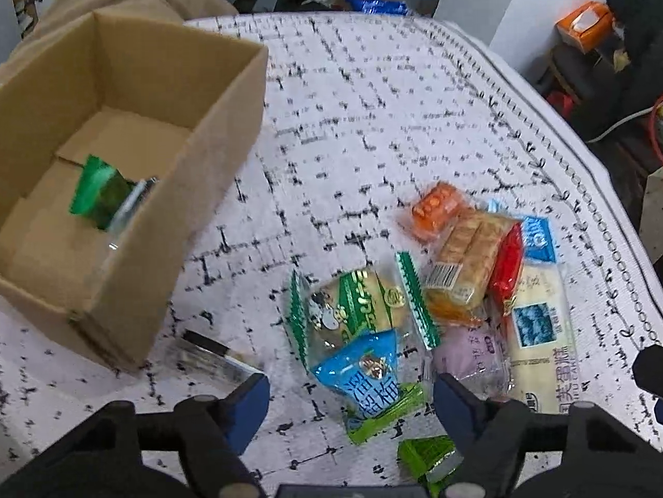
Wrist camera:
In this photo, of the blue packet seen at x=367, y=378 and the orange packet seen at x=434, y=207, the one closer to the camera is the blue packet.
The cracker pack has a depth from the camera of twenty-three centimetres.
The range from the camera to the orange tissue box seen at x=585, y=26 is sixty-two centimetres.
